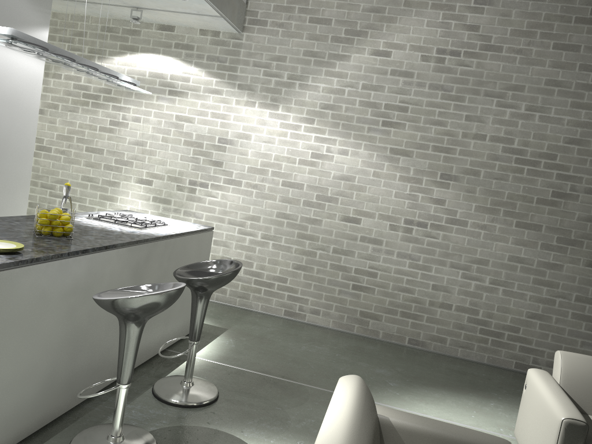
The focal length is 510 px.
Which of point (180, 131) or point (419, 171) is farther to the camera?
point (180, 131)

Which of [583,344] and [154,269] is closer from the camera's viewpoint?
[154,269]

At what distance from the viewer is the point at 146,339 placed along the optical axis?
12.4 feet

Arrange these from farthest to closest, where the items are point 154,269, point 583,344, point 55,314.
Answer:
1. point 583,344
2. point 154,269
3. point 55,314

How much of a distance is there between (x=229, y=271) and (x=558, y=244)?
3392 millimetres

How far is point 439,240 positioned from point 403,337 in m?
1.10

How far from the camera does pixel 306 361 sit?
4.45 metres

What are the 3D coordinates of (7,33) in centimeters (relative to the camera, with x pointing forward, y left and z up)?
(288, 162, 106)

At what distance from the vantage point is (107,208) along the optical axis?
19.9 feet

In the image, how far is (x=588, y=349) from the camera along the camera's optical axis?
16.5 ft

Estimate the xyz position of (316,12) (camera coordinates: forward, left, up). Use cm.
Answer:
(541, -22, 221)

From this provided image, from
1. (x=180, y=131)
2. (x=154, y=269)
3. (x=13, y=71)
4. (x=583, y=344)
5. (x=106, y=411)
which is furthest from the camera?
(x=180, y=131)

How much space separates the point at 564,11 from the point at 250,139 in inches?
132

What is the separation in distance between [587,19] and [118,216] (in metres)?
4.66

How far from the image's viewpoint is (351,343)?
17.0 feet

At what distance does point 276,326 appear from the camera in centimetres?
532

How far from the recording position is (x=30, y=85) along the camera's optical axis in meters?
4.77

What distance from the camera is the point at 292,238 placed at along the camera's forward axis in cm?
560

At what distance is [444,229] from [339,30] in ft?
7.67

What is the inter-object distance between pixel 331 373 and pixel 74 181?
12.8 ft

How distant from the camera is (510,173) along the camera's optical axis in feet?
16.7

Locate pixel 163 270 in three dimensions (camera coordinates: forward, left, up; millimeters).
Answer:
(3849, 992, -367)

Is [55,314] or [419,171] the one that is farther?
[419,171]
